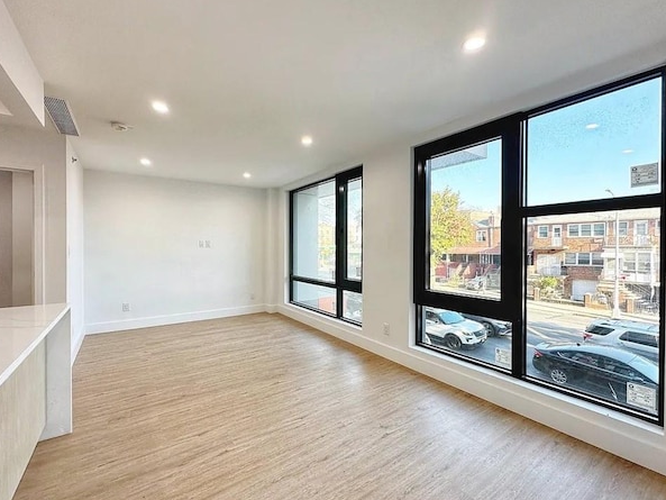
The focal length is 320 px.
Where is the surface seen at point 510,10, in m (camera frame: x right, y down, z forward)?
(0.90, -1.22, 1.64)

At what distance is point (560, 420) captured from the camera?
2.42 metres

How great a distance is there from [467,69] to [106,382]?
4188 millimetres

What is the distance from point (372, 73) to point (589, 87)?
1529 millimetres

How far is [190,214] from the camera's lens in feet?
18.6

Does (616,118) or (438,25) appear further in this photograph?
(616,118)

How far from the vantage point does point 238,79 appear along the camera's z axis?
7.40 ft

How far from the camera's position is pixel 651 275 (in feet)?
6.96

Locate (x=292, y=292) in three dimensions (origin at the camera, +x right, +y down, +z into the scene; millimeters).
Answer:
(-818, 851, 6380)

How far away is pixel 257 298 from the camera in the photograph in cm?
653

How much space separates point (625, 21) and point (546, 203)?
1197mm

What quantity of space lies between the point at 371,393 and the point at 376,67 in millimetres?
2695

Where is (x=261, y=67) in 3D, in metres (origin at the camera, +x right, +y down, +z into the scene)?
(-0.48, -1.21, 2.12)

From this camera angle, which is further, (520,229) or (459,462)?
(520,229)

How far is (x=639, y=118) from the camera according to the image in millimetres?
2170

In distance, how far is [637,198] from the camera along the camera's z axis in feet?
7.02

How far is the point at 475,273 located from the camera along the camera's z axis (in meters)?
3.14

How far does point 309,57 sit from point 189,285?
4.80 metres

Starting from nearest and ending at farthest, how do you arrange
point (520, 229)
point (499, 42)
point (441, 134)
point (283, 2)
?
point (283, 2) < point (499, 42) < point (520, 229) < point (441, 134)

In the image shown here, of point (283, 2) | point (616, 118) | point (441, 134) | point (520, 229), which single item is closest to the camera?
point (283, 2)

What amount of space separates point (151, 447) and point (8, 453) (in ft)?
2.60

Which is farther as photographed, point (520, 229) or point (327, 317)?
point (327, 317)

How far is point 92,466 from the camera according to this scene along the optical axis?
1952mm
